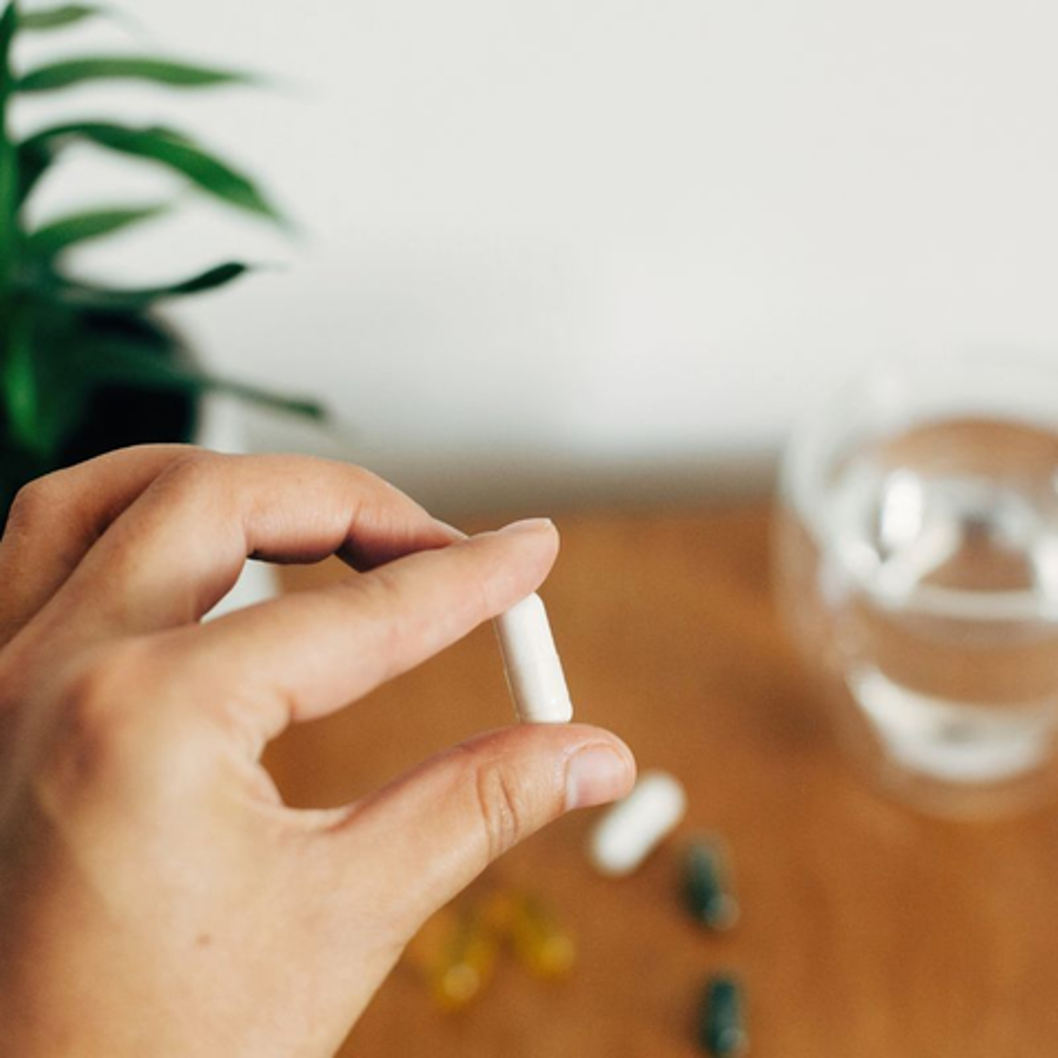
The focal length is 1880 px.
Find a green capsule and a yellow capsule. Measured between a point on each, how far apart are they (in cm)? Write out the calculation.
Green capsule: at (710, 884), depth ≈ 37.7 cm
Yellow capsule: at (463, 962), depth ≈ 36.7 cm
Gap across the image ≈ 5.1 cm
Depth gap = 37.7 − 36.7 = 1.0 cm
Straight-line distance = √(gap across the image² + depth gap²) = √(5.1² + 1.0²) = 5.2 cm
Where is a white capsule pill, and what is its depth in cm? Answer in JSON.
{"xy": [532, 664], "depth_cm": 28.1}
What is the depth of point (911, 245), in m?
0.43
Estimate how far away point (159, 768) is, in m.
0.24
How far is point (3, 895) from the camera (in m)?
0.24
